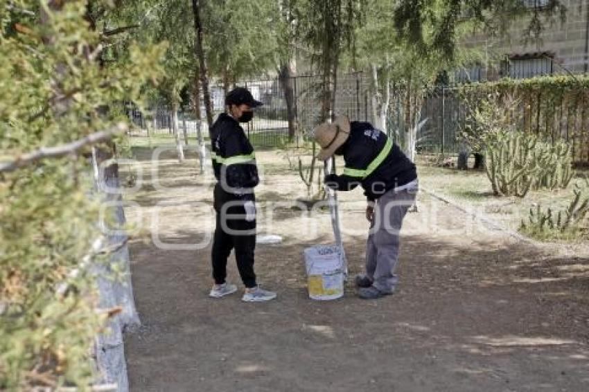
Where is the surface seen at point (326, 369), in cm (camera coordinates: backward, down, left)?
(-418, 120, -22)

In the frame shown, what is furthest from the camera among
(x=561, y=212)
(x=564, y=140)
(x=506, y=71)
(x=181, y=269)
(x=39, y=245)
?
(x=506, y=71)

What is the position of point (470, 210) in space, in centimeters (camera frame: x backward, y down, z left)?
(-915, 22, -267)

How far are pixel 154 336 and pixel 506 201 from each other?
6.74 meters

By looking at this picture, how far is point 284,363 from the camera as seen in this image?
14.1 ft

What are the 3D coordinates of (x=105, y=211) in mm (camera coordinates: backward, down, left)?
(-1683, 44, 527)

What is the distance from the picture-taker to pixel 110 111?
2.70 metres

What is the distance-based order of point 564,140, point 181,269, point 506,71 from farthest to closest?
point 506,71 > point 564,140 > point 181,269

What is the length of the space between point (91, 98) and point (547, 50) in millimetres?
17705

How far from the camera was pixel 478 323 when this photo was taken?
4.89 m

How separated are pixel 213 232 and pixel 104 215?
6.81 m

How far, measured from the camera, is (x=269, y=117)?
23047 millimetres

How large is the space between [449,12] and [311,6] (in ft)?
5.36

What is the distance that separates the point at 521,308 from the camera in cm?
520

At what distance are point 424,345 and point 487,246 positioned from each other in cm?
307

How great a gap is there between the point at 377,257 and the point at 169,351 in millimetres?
2127

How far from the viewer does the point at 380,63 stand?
500 inches

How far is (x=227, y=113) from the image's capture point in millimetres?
5398

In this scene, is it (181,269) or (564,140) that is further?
(564,140)

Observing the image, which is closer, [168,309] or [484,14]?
[168,309]

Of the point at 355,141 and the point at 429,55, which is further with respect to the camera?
the point at 429,55

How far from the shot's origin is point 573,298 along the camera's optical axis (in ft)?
17.8

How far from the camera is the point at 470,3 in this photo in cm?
643
